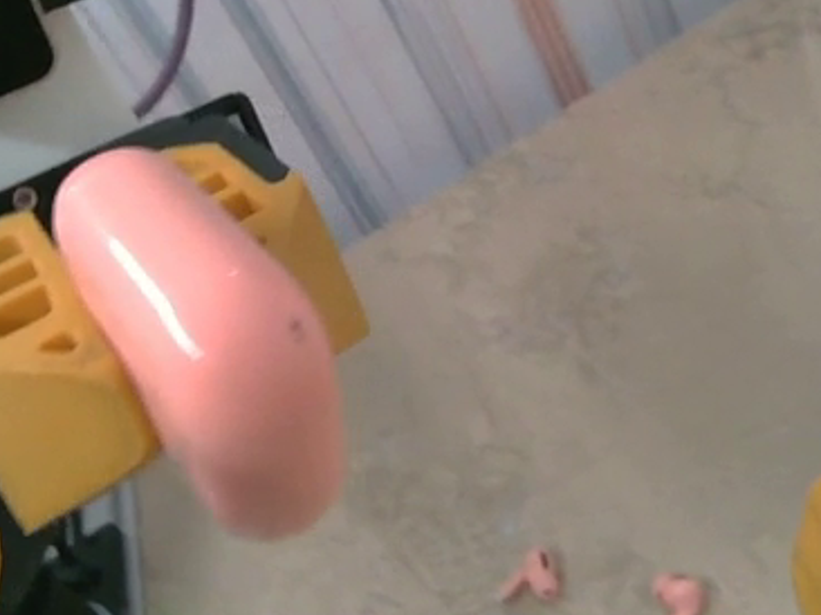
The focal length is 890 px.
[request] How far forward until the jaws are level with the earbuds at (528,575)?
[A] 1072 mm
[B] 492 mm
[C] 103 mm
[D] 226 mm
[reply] D
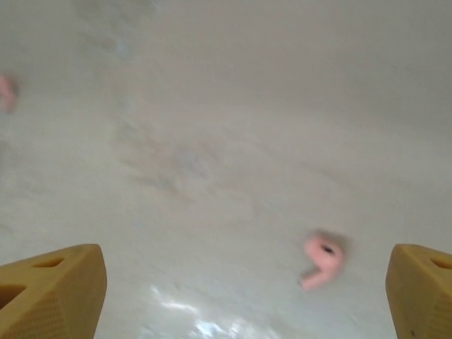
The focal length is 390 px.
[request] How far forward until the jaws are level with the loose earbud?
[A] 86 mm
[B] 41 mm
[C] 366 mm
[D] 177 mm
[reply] A
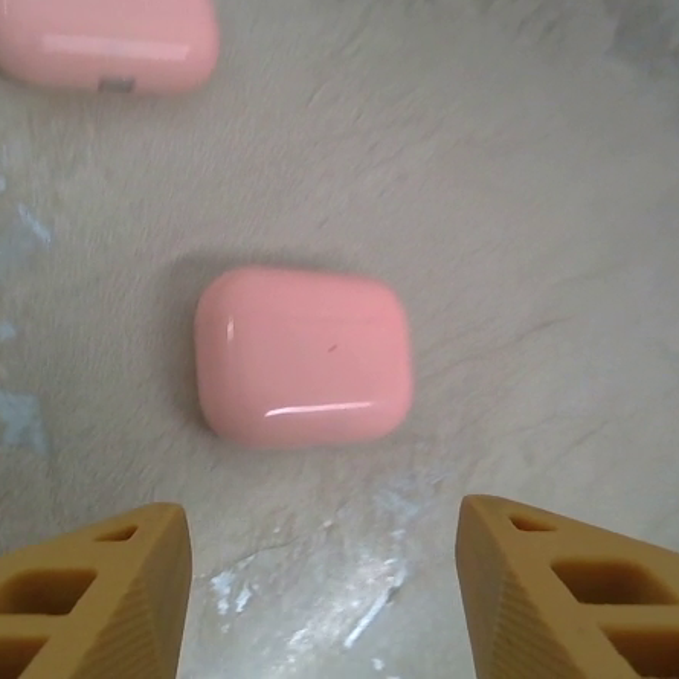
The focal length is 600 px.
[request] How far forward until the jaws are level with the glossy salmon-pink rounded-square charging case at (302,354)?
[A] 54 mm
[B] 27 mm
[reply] A
